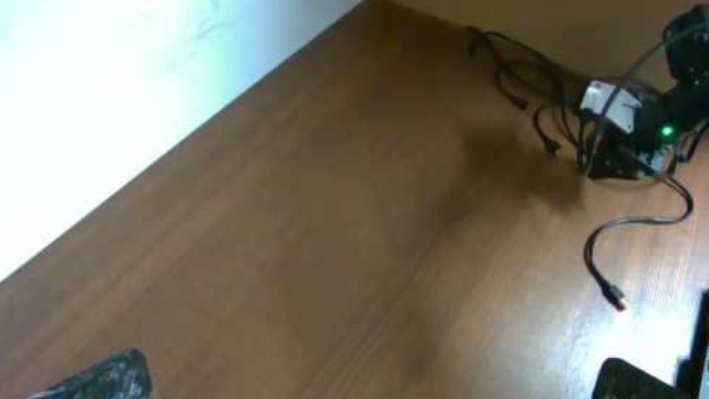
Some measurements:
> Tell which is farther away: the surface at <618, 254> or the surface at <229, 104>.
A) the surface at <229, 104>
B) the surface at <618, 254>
A) the surface at <229, 104>
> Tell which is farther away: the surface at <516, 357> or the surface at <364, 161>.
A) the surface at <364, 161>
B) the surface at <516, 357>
A) the surface at <364, 161>
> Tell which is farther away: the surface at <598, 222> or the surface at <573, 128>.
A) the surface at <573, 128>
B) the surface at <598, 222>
A) the surface at <573, 128>
